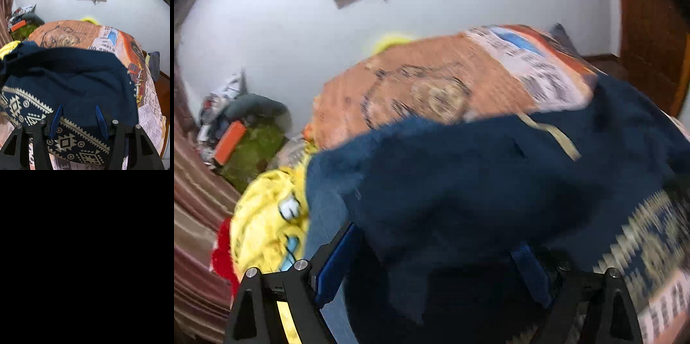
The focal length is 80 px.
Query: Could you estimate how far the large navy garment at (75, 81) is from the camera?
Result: approximately 160 millimetres
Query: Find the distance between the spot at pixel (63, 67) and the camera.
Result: approximately 160 millimetres
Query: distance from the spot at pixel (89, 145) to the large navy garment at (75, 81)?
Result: approximately 125 millimetres
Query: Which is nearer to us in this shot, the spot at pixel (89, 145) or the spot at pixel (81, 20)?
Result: the spot at pixel (89, 145)
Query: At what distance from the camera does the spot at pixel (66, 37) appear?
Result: approximately 384 millimetres
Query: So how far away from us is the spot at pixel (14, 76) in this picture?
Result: approximately 137 millimetres
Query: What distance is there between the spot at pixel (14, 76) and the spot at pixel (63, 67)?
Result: approximately 125 millimetres
